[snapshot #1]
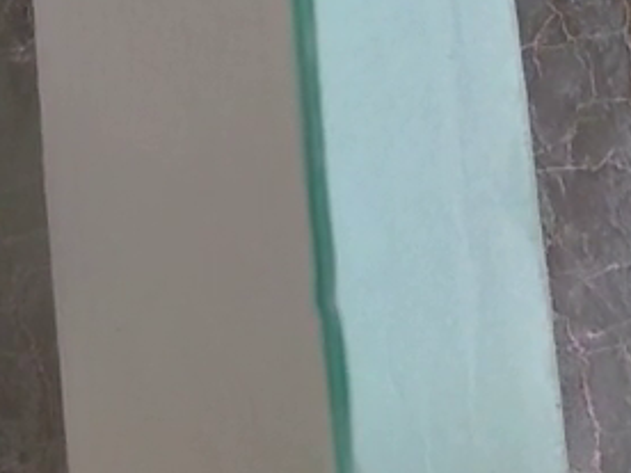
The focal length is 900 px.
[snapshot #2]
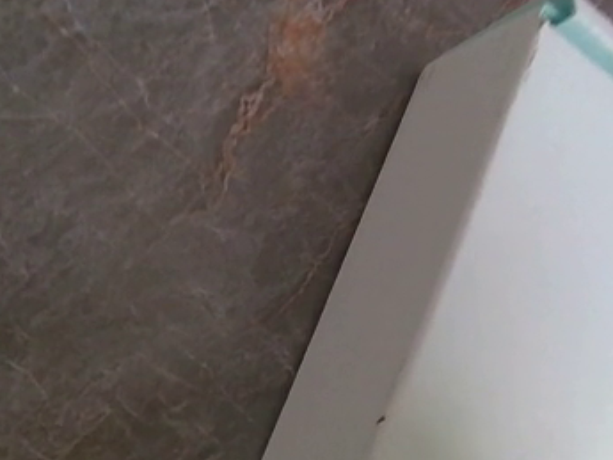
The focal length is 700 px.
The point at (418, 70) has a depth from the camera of 150mm.
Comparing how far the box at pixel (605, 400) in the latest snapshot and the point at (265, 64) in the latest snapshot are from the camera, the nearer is the box at pixel (605, 400) in the latest snapshot.
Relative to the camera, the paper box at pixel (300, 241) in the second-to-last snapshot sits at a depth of 63mm.
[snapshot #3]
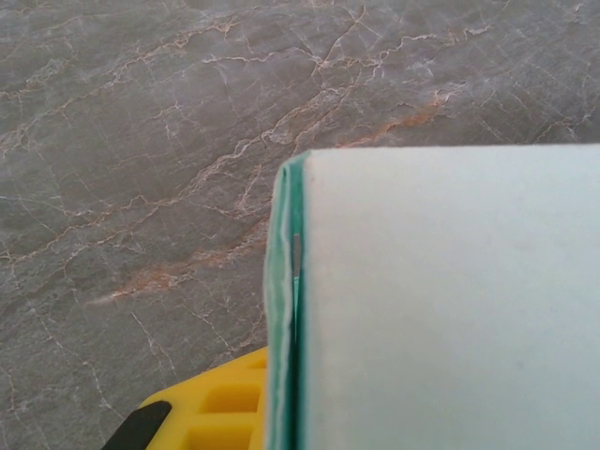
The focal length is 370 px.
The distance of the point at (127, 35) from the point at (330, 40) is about 102mm.
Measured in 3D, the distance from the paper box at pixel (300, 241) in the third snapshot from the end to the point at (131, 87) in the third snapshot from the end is 18mm.
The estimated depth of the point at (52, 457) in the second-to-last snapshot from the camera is 117mm.
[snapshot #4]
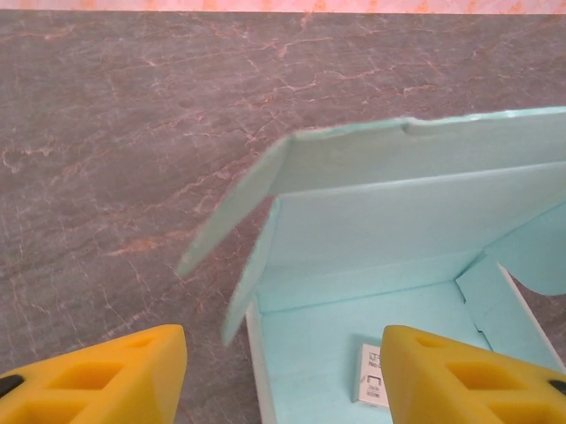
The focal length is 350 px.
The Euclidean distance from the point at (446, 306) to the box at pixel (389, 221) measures 124mm.
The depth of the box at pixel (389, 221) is 145mm.
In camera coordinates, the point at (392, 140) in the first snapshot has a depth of 67mm.
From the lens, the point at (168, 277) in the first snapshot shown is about 65mm away.
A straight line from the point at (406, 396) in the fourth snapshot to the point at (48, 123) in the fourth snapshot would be 337mm long.
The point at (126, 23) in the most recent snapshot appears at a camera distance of 387mm.
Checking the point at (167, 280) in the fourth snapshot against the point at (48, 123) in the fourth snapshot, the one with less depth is the point at (167, 280) in the fourth snapshot.
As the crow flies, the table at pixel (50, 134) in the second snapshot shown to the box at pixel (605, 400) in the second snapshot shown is 102mm.
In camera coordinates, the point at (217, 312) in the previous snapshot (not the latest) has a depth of 141mm.
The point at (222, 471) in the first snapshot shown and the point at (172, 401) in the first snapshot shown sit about 6mm from each other.
